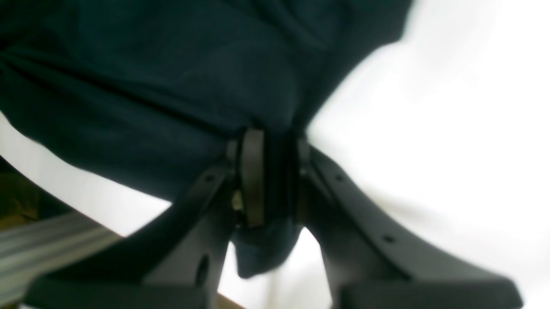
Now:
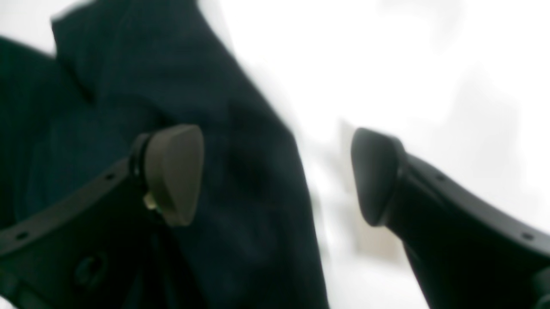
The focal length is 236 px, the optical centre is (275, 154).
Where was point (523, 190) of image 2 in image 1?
out of view
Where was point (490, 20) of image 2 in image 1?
out of view
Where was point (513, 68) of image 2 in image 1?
out of view
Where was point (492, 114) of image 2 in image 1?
out of view
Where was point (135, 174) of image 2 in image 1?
on the gripper
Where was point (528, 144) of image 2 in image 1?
out of view
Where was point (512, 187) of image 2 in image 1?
out of view
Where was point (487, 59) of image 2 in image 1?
out of view
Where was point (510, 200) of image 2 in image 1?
out of view
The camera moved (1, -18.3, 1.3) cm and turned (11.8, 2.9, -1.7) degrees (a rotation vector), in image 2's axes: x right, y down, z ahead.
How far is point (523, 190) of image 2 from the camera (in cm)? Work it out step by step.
Match in image 1: out of view, so can't triangulate
Estimated depth ≈ 12.6 cm
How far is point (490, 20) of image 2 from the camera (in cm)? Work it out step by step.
Match in image 1: out of view, so can't triangulate
Estimated depth ≈ 13.4 cm
